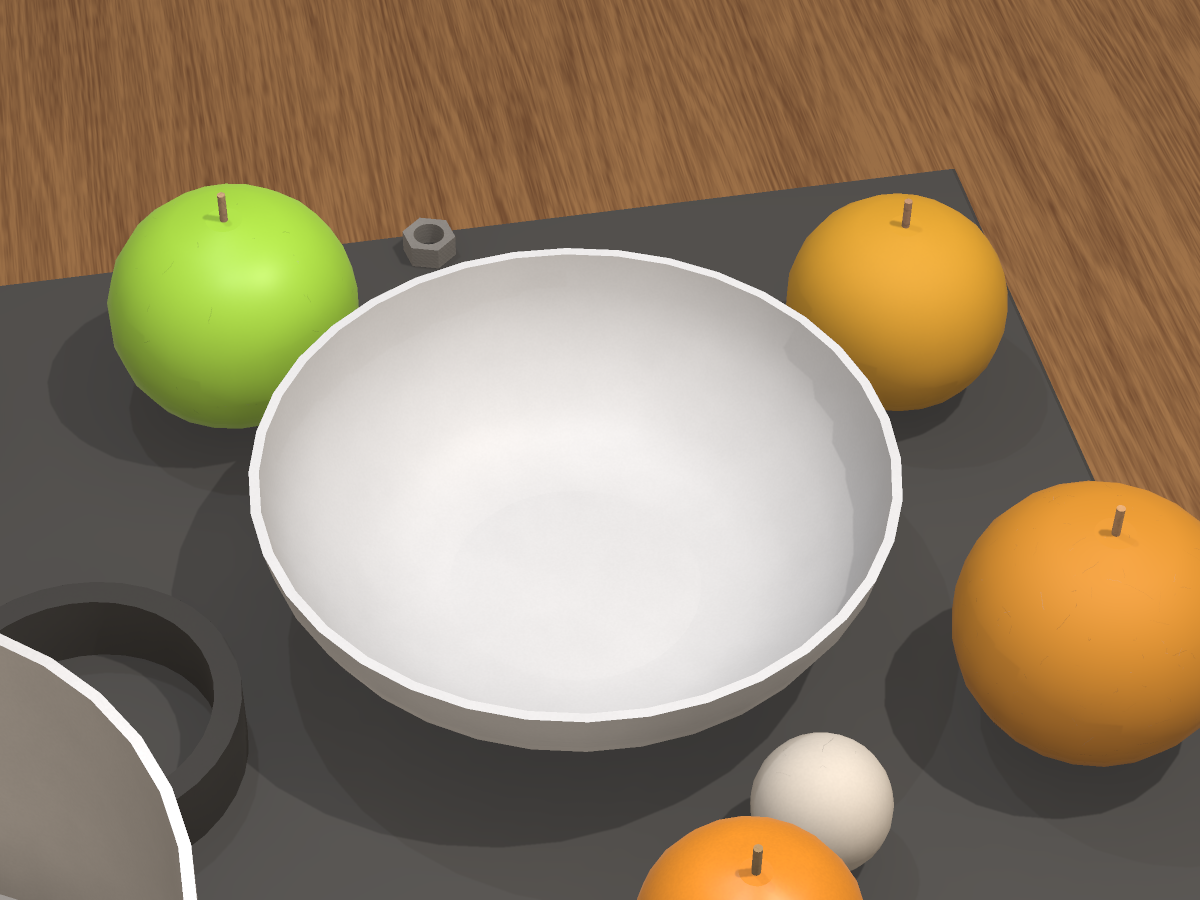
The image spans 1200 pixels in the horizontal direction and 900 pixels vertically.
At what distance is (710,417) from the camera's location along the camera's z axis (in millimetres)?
863

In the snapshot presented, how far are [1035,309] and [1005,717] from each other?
122.6cm

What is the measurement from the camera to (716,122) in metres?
2.10

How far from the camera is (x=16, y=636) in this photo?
0.80m

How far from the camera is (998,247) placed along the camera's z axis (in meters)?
2.01

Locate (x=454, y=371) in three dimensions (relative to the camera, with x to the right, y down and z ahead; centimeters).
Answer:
(-4.6, -2.5, 86.4)

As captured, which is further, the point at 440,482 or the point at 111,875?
the point at 440,482

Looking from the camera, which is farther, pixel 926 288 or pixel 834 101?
pixel 834 101

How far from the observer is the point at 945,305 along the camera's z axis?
84.7 cm

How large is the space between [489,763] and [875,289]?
0.632 feet

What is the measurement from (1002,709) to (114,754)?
0.827 ft

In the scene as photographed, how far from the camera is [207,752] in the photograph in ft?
2.50

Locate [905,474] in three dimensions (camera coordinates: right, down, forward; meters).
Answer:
(0.098, 0.008, 0.872)

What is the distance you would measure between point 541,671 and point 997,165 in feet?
4.38

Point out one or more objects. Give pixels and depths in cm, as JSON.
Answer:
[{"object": "ball", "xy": [827, 793], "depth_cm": 73.6}, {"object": "bowl", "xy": [575, 496], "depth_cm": 85.8}]

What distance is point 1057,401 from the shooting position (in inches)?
35.31

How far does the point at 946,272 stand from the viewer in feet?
2.78
